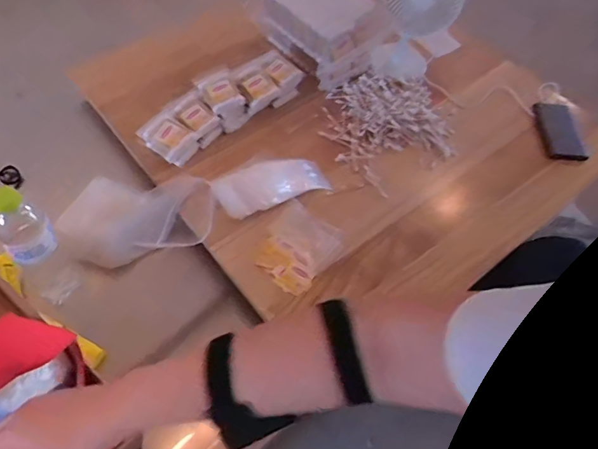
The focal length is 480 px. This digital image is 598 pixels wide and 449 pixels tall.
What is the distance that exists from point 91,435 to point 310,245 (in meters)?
0.438

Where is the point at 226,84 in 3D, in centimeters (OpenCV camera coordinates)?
(-12.6, -24.3, 82.2)

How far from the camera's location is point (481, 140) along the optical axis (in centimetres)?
97.0

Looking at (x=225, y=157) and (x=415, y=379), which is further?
(x=225, y=157)

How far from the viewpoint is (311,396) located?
38.2 centimetres

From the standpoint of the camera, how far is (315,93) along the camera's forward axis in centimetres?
90.7

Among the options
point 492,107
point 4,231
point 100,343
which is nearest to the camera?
point 4,231

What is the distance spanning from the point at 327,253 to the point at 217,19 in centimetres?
58.5

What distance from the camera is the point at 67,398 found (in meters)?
0.387

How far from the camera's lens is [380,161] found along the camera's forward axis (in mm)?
849

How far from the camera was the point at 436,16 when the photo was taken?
86.1 cm

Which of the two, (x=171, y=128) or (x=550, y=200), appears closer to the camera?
(x=171, y=128)

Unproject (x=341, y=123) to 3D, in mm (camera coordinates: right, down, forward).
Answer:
(78, -187, 890)

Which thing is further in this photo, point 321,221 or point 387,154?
point 387,154

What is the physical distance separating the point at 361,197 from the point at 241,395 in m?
0.485

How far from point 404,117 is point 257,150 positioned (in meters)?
0.268

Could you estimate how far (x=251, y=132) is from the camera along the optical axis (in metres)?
0.869

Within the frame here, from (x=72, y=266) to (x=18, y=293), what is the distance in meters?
0.084

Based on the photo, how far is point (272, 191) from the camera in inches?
29.88

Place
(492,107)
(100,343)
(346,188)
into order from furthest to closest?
1. (492,107)
2. (346,188)
3. (100,343)

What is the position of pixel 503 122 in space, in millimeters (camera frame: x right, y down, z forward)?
(394, -197, 955)

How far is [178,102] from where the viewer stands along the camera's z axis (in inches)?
31.96

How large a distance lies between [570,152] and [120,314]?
0.834m
